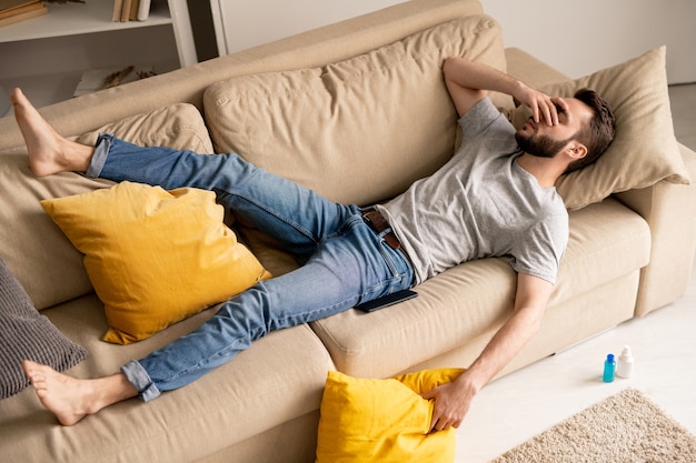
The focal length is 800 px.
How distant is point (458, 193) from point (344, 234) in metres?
0.35

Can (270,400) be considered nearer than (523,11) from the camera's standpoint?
Yes

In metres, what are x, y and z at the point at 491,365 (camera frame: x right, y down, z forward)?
(0.36, 0.34, 2.03)

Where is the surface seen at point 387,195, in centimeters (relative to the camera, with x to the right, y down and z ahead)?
(13, -11, 254)

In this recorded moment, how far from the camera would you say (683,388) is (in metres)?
2.36

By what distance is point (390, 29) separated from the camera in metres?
2.62

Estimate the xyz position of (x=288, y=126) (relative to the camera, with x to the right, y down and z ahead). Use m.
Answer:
(-0.18, -0.31, 2.37)

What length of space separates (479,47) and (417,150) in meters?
0.40

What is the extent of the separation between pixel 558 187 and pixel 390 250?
0.54 metres

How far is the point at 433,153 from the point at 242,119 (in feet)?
2.01

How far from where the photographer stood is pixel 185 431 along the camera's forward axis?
6.03ft

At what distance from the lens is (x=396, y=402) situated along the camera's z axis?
1.96m

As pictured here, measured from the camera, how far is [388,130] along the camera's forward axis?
2455 mm

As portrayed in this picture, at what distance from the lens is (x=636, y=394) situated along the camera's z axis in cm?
234

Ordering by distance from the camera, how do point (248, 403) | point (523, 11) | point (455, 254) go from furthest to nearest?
point (523, 11), point (455, 254), point (248, 403)

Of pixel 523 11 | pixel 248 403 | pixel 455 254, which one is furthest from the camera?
pixel 523 11

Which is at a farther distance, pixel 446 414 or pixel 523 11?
pixel 523 11

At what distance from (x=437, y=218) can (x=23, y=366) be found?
1.14 meters

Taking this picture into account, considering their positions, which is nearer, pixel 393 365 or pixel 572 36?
pixel 393 365

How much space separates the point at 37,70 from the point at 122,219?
160 centimetres

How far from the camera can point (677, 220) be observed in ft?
7.96

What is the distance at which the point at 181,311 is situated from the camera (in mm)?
2084

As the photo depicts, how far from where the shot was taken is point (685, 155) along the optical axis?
7.82 feet
